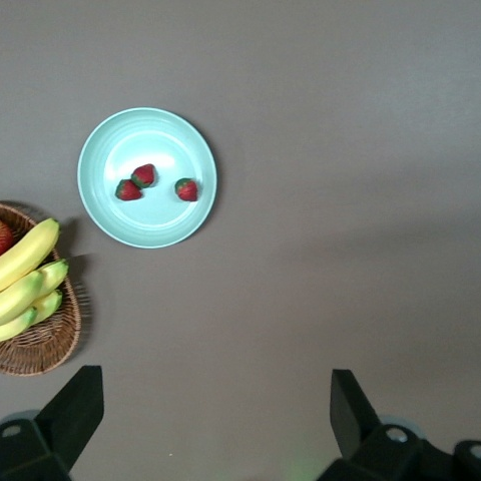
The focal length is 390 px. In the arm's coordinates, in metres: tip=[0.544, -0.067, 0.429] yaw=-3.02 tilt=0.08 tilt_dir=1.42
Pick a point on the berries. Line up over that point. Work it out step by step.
Berries: at (130, 189)
Where the gripper would land: (240, 239)
Gap right in the image ≈ -0.154 m
Gap up in the image ≈ 0.079 m
Image right, in the arm's axes = (cos(yaw), sin(yaw)) = (cos(-3.02), sin(-3.02)) = (-0.993, -0.121)
Image up, in the arm's axes = (-sin(yaw), cos(yaw)) = (0.121, -0.993)
Move = gap right × image right + gap up × image up = -0.154 × (-0.993, -0.121) + 0.079 × (0.121, -0.993) = (0.162, -0.060) m
Target = tip + move = (0.544, -0.067) + (0.162, -0.060) = (0.706, -0.127) m
Distance to move = √(0.162² + (-0.060)²) = 0.173 m
Already lined up (within 0.02 m)? 0.173 ≥ 0.02, so no
